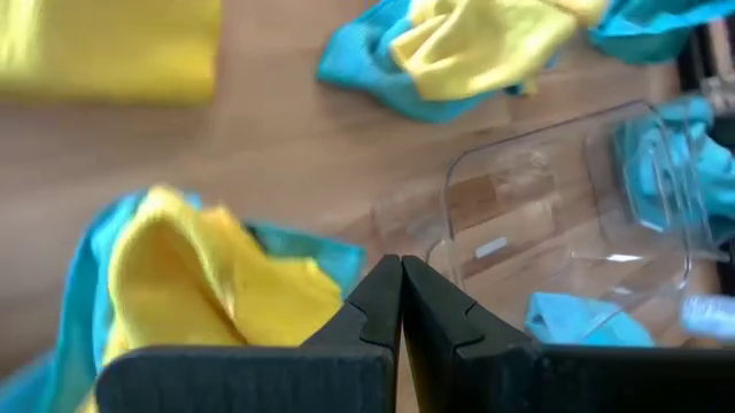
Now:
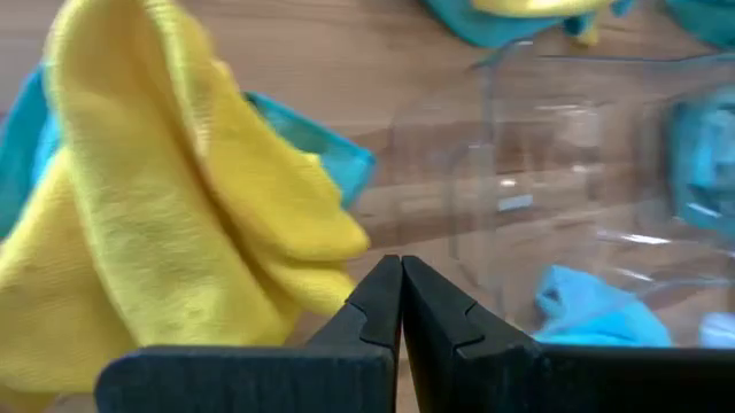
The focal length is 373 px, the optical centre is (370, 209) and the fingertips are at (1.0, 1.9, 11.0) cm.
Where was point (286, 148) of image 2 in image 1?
[288, 267]
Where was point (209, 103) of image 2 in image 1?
[232, 278]
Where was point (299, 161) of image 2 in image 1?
[302, 277]
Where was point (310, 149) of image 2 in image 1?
[305, 253]
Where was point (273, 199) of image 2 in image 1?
[289, 321]
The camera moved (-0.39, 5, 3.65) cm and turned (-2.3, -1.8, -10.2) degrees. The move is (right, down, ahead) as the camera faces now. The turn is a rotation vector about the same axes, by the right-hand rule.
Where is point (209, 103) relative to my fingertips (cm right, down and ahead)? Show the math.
Same point in image 1: (232, 278)
Lens distortion: small
With the camera's turn undone = (232, 278) rotated by (2.3, 1.8, 10.2) degrees = (237, 238)
Disparity in y = 238 - 103 = 135 px
Pixels from centre = 238 - 209 = 29 px
Depth = (focal length * move down - pixels from centre * move ahead) / disparity = (373 * 5 - 29 * 3.65) / 135 = (1865 - 105.85) / 135 = 1759.15 / 135 = 13.0 cm
Right of the camera = (x - centre x) * depth / focal length = (209 - 370) * 13.0 / 373 = -5.6 cm
Down from the camera = (y - centre y) * depth / focal length = (103 - 209) * 13.0 / 373 = -3.7 cm
Offset = (right, down, depth) - fingertips = (-5.6, -3.7, 13.0) - (1.0, 1.9, 11.0) = (-6.6, -5.6, 2.0) cm
If I closed now, would that point be between the fingertips? no
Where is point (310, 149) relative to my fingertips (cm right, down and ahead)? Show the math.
Same point in image 1: (305, 253)
Lens distortion: small
With the camera's turn undone = (305, 253) rotated by (2.3, 1.8, 10.2) degrees = (312, 227)
Disparity in y = 227 - 149 = 78 px
Pixels from centre = 227 - 209 = 18 px
Depth = (focal length * move down - pixels from centre * move ahead) / disparity = (373 * 5 - 18 * 3.65) / 78 = (1865 - 65.7) / 78 = 1799.3 / 78 = 23.1 cm
Right of the camera = (x - centre x) * depth / focal length = (310 - 370) * 23.1 / 373 = -3.7 cm
Down from the camera = (y - centre y) * depth / focal length = (149 - 209) * 23.1 / 373 = -3.7 cm
Offset = (right, down, depth) - fingertips = (-3.7, -3.7, 23.1) - (1.0, 1.9, 11.0) = (-4.7, -5.6, 12.1) cm
If I closed now, would that point be between the fingertips? no
